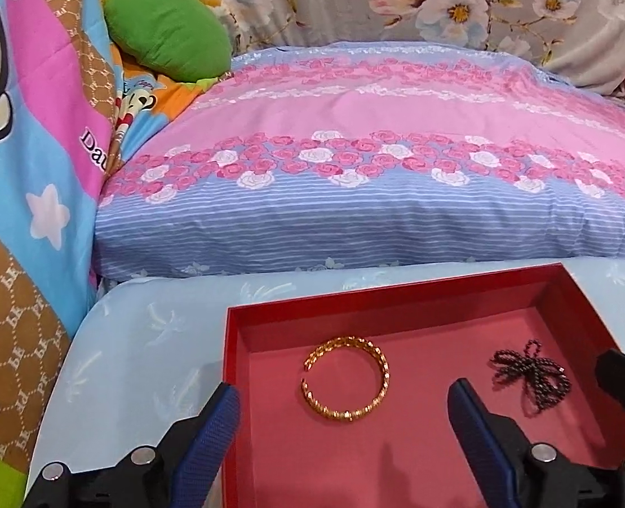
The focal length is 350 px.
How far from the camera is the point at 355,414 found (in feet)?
0.616

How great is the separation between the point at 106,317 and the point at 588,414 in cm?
39.9

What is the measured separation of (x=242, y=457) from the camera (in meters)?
0.162

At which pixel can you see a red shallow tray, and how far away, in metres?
(250, 320), 0.211 metres

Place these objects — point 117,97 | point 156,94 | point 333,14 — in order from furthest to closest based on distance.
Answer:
point 333,14, point 156,94, point 117,97

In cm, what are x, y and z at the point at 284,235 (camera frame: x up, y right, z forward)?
(1.7, -2.6, 32.1)

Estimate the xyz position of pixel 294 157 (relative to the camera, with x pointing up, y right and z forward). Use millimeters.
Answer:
(107, -21, 372)

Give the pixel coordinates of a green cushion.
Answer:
[168, 38]

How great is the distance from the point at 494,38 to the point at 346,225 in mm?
946

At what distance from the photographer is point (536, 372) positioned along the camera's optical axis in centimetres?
19.0

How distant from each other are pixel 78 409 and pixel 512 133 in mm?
598

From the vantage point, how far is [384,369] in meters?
0.207

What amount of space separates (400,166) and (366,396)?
0.239 metres

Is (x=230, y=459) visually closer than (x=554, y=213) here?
Yes

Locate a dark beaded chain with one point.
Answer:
(532, 376)

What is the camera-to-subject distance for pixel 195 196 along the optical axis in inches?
13.00

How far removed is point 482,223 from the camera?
0.983 feet

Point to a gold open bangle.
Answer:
[348,378]

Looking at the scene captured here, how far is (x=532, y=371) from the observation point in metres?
0.191

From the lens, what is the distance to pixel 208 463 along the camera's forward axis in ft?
0.264

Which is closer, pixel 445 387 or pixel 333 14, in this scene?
pixel 445 387
